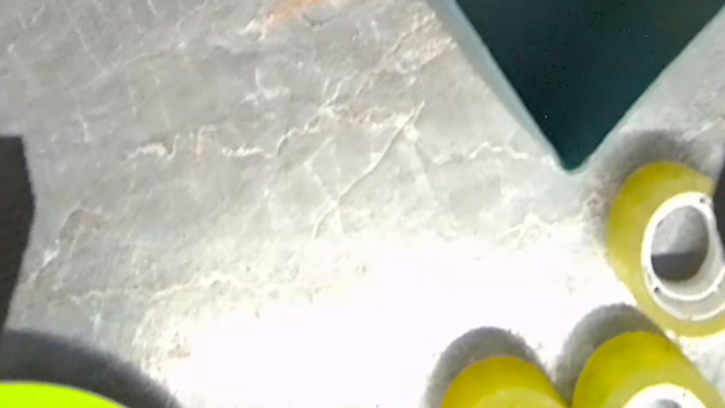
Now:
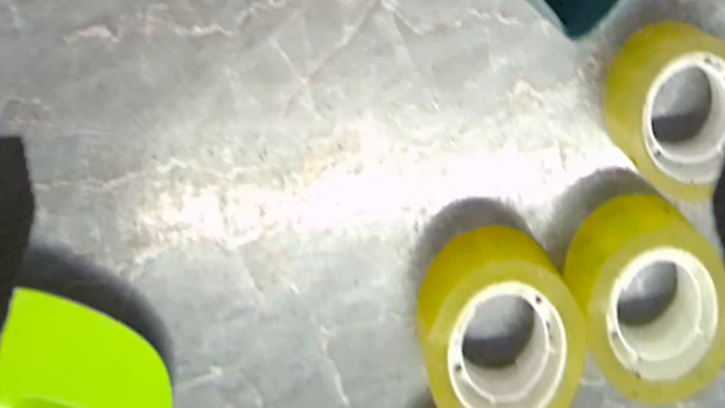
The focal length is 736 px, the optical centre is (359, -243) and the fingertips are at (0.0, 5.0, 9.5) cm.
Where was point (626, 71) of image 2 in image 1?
[626, 208]
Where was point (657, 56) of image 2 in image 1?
[655, 194]
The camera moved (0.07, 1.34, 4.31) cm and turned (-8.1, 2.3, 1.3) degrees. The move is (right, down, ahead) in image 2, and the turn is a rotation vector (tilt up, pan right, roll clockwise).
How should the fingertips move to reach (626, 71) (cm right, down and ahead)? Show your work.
Same point in image 1: (626, 208)
Lens distortion: small
Corrected for the turn = (626, 208) rotated by (8.1, -2.3, -1.3) degrees = (584, 66)
Parallax in x = 584 - 626 = -42 px
Pixels from centre = 584 - 359 = 225 px
Depth = (focal length * move right - pixels from centre * move ahead) / parallax = (736 * 0.07 - 225 * 4.31) / (-42) = (51.52 - 969.75) / (-42) = -918.23 / (-42) = 21.9 cm
Right of the camera: about 7.9 cm
Down from the camera: about 8.7 cm
From the fingertips = (right, down, depth) - fingertips = (7.9, 8.7, 21.9) - (0.0, 5.0, 9.5) = (7.9, 3.7, 12.4) cm
If I closed now, would that point be between the fingertips? no
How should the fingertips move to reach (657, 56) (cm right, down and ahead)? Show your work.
Same point in image 1: (655, 194)
Lens distortion: small
Corrected for the turn = (655, 194) rotated by (8.1, -2.3, -1.3) degrees = (610, 52)
Parallax in x = 610 - 657 = -47 px
Pixels from centre = 610 - 359 = 251 px
Depth = (focal length * move right - pixels from centre * move ahead) / parallax = (736 * 0.07 - 251 * 4.31) / (-47) = (51.52 - 1081.81) / (-47) = -1030.29 / (-47) = 21.9 cm
Right of the camera: about 8.9 cm
Down from the camera: about 8.3 cm
From the fingertips = (right, down, depth) - fingertips = (8.9, 8.3, 21.9) - (0.0, 5.0, 9.5) = (8.9, 3.3, 12.4) cm
If I closed now, would that point be between the fingertips? no
